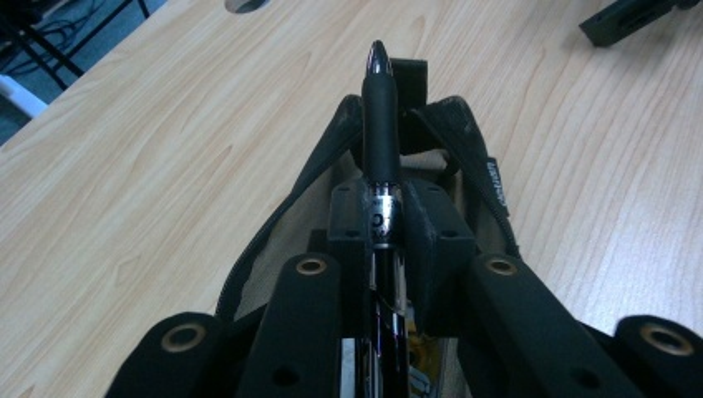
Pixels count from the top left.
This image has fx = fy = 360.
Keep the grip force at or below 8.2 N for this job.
<question>Tell me if the spot at (259, 113) is farther away than the spot at (496, 292). Yes or no?</question>
<answer>yes</answer>
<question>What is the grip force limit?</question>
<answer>8.2 N</answer>
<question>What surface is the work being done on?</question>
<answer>It's a table with a light wood-grain top.</answer>
<question>i need the depth for the spot at (407, 251)
No need to be exact. Tell me briefly.</question>
<answer>About 95 mm from the camera.</answer>
<question>How far into the scene is the soft pouch near (465, 158), counting from the camera? No need to be exact. Tell me briefly.</question>
<answer>Around 123 mm.</answer>
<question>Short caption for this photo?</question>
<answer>Robot gripper holding a black pen</answer>
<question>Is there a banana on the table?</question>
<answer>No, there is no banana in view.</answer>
<question>i need the depth for the spot at (589, 105)
No need to be exact. Tell me briefly.</question>
<answer>217 mm, roughly.</answer>
